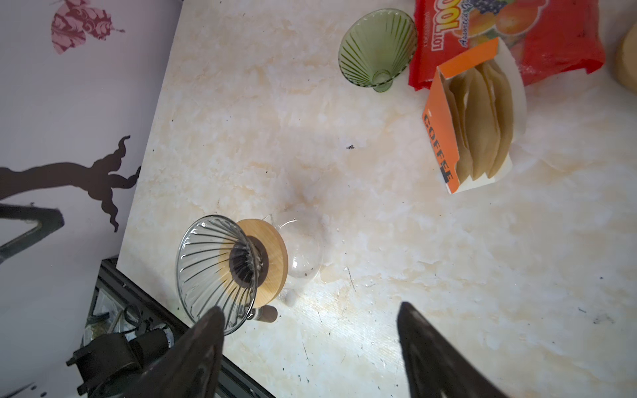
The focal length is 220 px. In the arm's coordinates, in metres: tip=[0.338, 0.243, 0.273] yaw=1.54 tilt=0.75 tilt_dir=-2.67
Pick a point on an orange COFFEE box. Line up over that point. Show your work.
Orange COFFEE box: pixel (440, 138)
Going straight down, the gripper lands at: (378, 254)
Gap right in the image ≈ 0.085 m
Gap up in the image ≈ 0.136 m
Image right, in the arm's axes = (cos(yaw), sin(yaw)) = (cos(1.54), sin(1.54)) = (0.031, 1.000)
Image up, in the arm's axes = (-sin(yaw), cos(yaw)) = (-1.000, 0.031)
Move = gap right × image right + gap up × image up = 0.085 × (0.031, 1.000) + 0.136 × (-1.000, 0.031) = (-0.133, 0.089) m
Goal = tip + move = (0.338, 0.243) + (-0.133, 0.089) = (0.205, 0.332) m
Length of the move = √((-0.133)² + 0.089²) = 0.160 m
Already lined up (within 0.02 m)? 0.160 ≥ 0.02, so no
